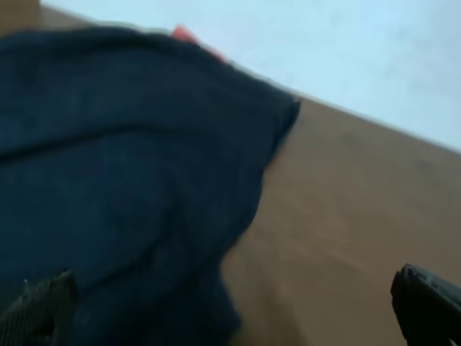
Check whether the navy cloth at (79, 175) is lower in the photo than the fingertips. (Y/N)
N.
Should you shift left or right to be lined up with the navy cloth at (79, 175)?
Left, no doubt.
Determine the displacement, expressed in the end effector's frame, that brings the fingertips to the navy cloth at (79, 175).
Shift 0.106 metres to the left, 0.034 metres down and 0.130 metres forward.
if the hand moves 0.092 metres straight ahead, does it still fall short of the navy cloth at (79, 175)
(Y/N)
Y
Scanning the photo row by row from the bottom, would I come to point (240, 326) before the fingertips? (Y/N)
Y.
